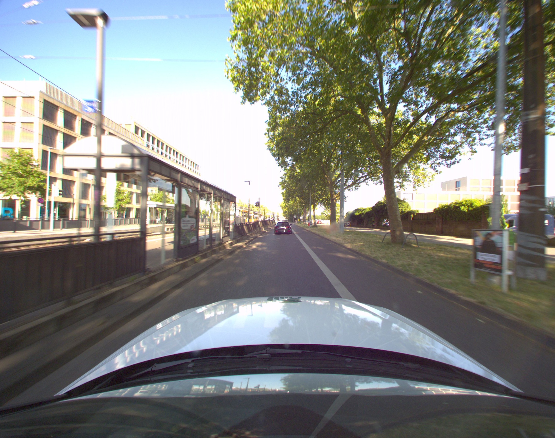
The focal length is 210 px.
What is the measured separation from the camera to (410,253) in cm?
847

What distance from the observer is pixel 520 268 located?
5439 mm

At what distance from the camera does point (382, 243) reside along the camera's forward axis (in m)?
11.5

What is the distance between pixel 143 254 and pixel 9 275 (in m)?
2.14

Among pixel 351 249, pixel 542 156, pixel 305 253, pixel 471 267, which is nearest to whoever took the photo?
pixel 471 267

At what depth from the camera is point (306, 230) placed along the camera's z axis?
2785 cm

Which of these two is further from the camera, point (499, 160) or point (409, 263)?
point (409, 263)

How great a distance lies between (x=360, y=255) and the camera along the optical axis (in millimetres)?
8484

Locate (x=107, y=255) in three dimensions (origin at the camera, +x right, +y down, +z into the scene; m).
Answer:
(-2.97, 0.64, 3.54)

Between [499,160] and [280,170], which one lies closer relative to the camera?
[499,160]

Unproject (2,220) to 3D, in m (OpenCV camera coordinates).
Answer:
(-17.85, 0.17, 13.27)

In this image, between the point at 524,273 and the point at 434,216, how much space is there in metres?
18.6

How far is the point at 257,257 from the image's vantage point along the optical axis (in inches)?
325

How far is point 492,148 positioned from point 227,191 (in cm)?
1074

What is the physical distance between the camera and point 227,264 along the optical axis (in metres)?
6.84

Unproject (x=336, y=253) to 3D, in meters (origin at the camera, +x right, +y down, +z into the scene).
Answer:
(2.36, 1.54, 8.97)

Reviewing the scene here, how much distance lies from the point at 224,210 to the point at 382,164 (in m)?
9.56

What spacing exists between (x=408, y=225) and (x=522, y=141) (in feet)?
72.8

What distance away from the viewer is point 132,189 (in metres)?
48.7

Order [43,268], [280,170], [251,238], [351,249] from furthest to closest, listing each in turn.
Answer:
1. [251,238]
2. [280,170]
3. [351,249]
4. [43,268]

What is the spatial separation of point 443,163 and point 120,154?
21001 millimetres

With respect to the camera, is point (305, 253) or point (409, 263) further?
point (305, 253)

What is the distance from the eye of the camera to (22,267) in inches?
93.4
